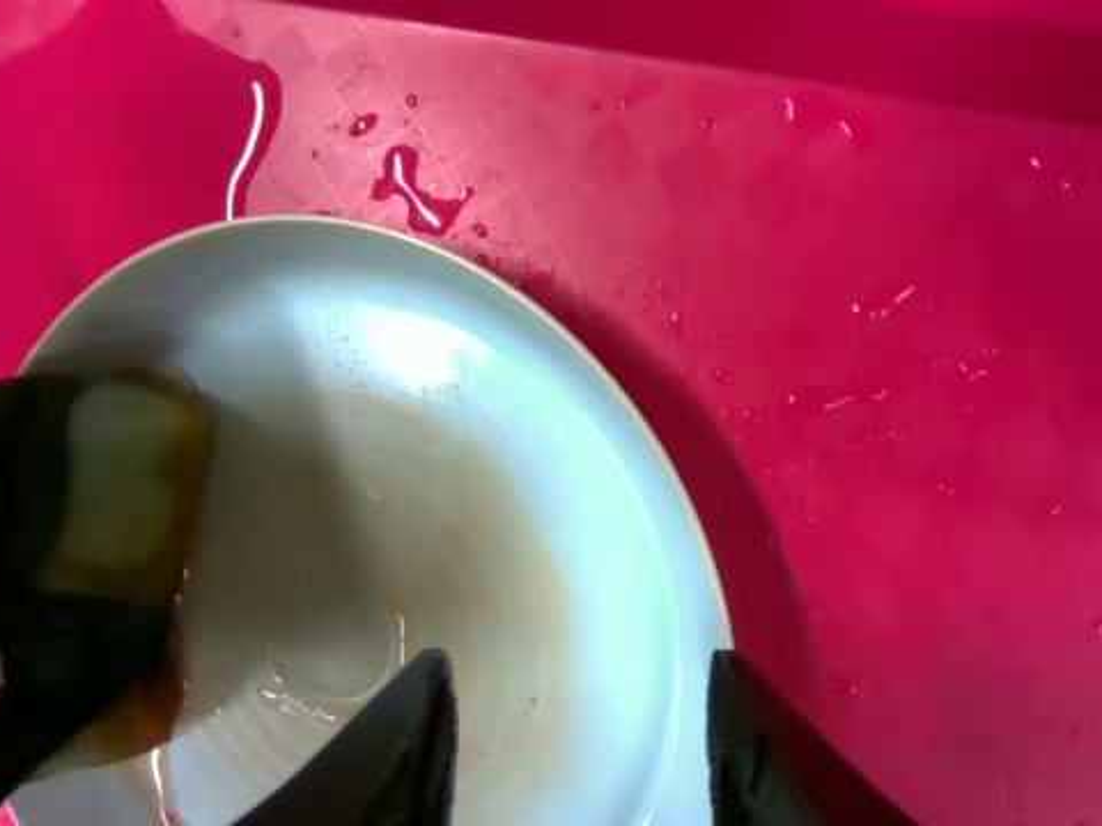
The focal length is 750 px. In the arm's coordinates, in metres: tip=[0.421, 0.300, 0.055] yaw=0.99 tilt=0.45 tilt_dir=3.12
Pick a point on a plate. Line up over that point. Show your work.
Plate: pixel (446, 503)
Spot straight below the gripper: (650, 570)
Gap right in the image ~ -0.045 m
Gap up in the image ~ 0.011 m
Image right, in the arm's axes = (cos(yaw), sin(yaw)) = (cos(0.99), sin(0.99)) = (0.549, 0.836)
Image up, in the arm's axes = (-sin(yaw), cos(yaw)) = (-0.836, 0.549)
Move = gap right * image right + gap up * image up = -0.045 * (0.549, 0.836) + 0.011 * (-0.836, 0.549) = (-0.034, -0.032) m
Target = tip + move = (0.421, 0.300) + (-0.034, -0.032) = (0.387, 0.268) m
Length of the move = sqrt((-0.034)**2 + (-0.032)**2) = 0.047 m
Lined up already (within 0.02 m)? 0.047 >= 0.02, so no
